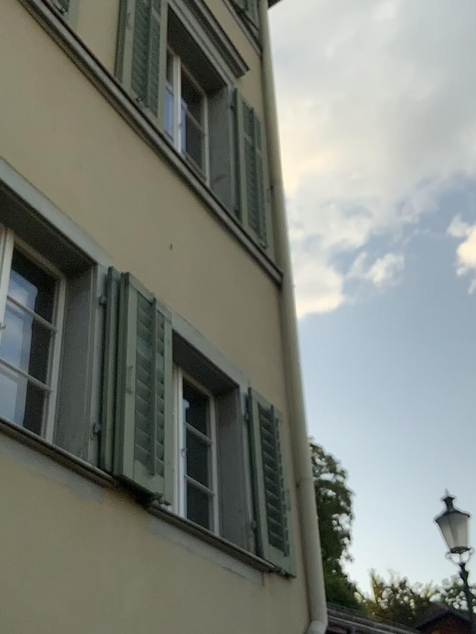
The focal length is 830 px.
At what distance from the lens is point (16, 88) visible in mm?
4338

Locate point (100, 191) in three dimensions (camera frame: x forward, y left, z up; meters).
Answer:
(4.77, 0.79, 0.71)

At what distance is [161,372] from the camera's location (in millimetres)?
4567

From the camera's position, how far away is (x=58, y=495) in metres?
3.56

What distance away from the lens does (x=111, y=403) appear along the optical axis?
4.10 meters

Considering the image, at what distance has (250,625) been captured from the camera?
15.5ft

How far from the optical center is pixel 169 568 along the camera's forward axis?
4180 millimetres

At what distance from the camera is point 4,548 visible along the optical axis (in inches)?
125

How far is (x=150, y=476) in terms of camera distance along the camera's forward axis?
4.18 meters

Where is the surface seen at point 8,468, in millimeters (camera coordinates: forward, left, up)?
(3337, 930, -614)

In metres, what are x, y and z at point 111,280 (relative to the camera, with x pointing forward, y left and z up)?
(4.45, 0.67, 0.20)

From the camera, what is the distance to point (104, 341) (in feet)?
14.0
